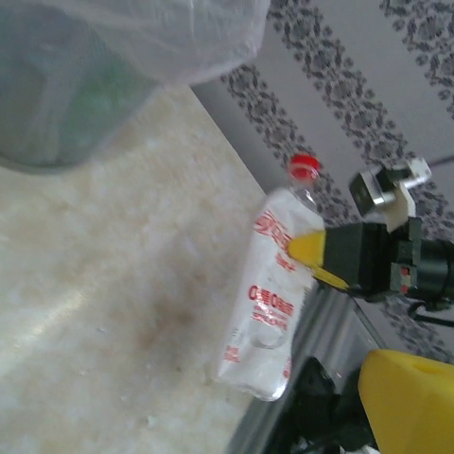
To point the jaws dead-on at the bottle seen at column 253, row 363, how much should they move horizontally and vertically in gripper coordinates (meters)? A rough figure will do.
The in-plane displacement from the gripper axis to the bottle seen at column 253, row 363 amounts to 0.06m to the right and 0.15m down.

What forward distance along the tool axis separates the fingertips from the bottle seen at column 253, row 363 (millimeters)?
In the pointing direction, the distance still to close between the jaws and the bottle seen at column 253, row 363 is 149mm.

